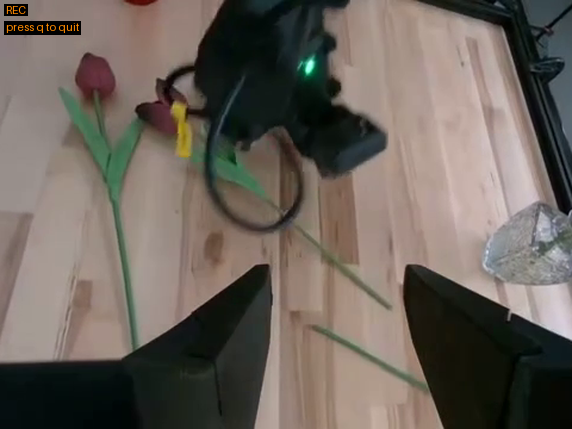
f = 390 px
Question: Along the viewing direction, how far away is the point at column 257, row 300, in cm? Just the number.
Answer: 8.1

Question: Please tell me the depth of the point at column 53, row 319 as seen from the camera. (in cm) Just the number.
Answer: 32.4

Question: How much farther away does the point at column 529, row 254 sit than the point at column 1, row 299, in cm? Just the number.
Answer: 5.8

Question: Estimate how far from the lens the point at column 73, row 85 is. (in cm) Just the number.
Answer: 40.6

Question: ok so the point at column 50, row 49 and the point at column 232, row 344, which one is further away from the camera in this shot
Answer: point at column 50, row 49

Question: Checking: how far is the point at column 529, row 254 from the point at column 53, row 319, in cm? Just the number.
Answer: 44.5

